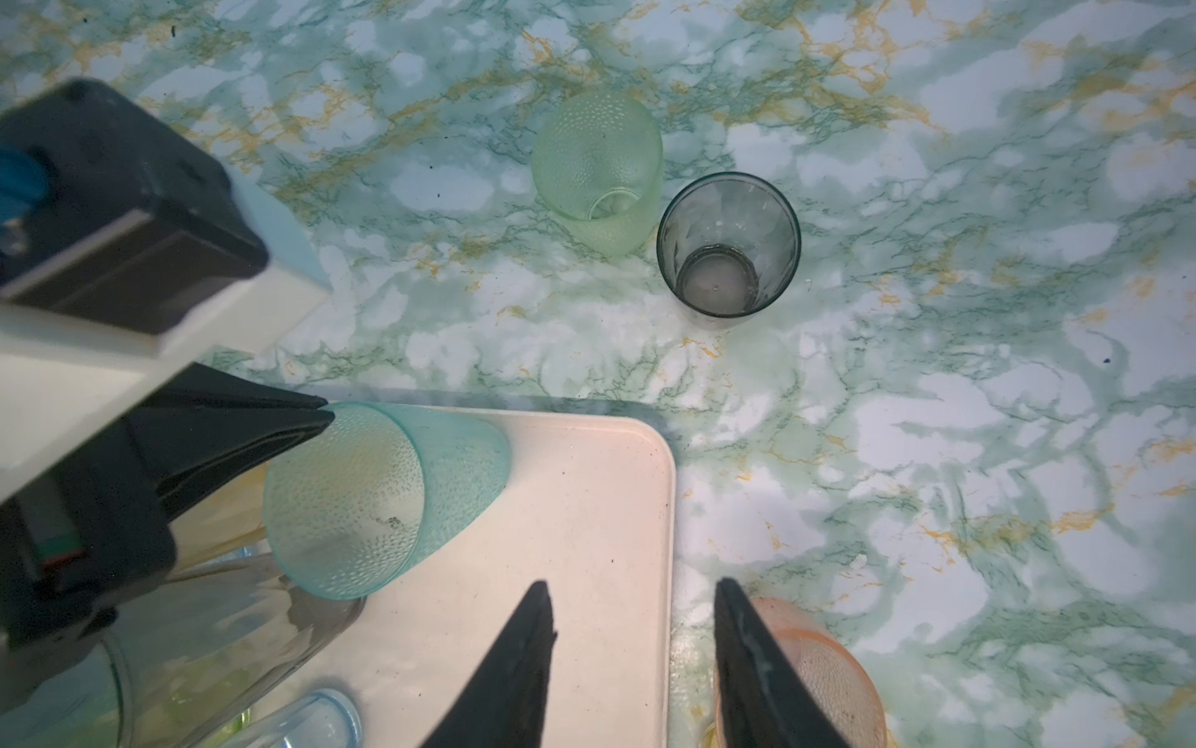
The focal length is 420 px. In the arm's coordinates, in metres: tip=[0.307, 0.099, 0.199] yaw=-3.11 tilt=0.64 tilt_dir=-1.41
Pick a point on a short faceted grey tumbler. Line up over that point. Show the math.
Short faceted grey tumbler: at (729, 240)
Where the gripper would land: (648, 498)
Error right in the image ≈ 0.054 m
Error up in the image ≈ 0.161 m
Image right, in the arm's axes = (cos(yaw), sin(yaw)) = (cos(-3.11), sin(-3.11)) = (-1.000, -0.032)
Image up, in the arm's axes = (-sin(yaw), cos(yaw)) = (0.032, -1.000)
Move = error right × image right + error up × image up = 0.054 × (-1.000, -0.032) + 0.161 × (0.032, -1.000) = (-0.049, -0.163) m
New position = tip + move = (0.307, 0.099) + (-0.049, -0.163) = (0.258, -0.064) m
Distance to move = √((-0.049)² + (-0.163)²) = 0.170 m
Lined up to begin with (within 0.02 m)? 0.170 ≥ 0.02, so no
